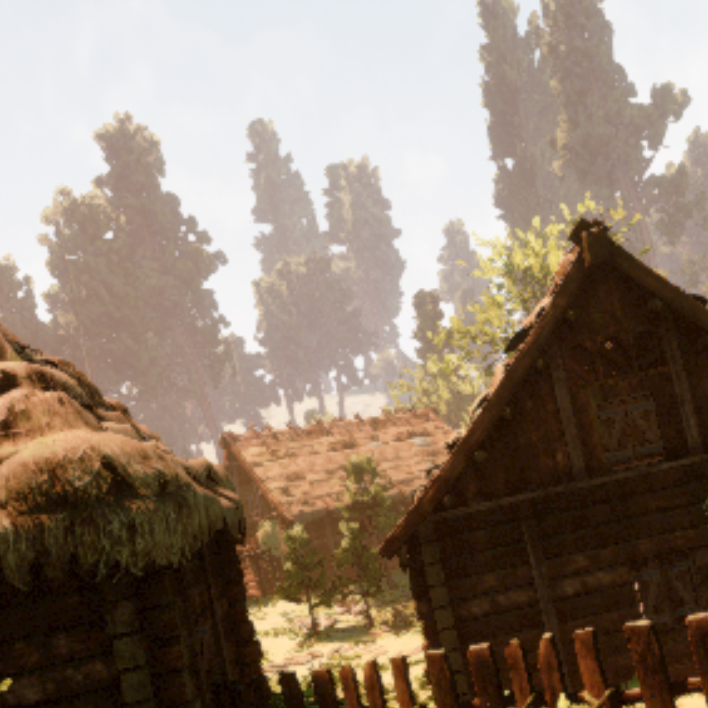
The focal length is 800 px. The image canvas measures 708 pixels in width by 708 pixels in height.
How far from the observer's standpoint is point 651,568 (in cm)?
1271

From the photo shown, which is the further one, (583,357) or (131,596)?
(583,357)

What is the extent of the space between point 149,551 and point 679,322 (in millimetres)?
9661

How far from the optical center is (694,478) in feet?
42.2

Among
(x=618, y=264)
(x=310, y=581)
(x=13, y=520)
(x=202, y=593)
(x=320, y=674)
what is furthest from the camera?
(x=310, y=581)

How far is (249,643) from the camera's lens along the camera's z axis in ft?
47.1

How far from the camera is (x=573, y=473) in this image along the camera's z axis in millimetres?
13422

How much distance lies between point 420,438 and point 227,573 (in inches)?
1139

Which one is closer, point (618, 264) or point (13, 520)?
point (13, 520)

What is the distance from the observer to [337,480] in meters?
38.4

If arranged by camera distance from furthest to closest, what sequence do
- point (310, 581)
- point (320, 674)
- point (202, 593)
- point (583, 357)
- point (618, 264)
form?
point (310, 581), point (583, 357), point (618, 264), point (202, 593), point (320, 674)

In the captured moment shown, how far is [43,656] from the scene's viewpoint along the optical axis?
29.4ft

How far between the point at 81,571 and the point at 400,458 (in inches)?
1307

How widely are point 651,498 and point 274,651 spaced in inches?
616

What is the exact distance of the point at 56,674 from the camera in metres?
8.93

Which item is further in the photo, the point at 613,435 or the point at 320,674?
the point at 613,435

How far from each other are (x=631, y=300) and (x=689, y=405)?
7.01 feet

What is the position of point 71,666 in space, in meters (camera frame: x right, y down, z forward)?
(-2.98, 3.43, 8.95)

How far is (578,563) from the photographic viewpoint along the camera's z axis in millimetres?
12915

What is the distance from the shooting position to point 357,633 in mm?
25402

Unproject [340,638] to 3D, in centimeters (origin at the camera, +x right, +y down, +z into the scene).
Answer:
(-35, 916, 2503)

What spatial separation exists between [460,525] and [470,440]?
1480mm

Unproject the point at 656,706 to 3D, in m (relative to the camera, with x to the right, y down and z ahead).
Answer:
(2.77, 3.25, 6.70)
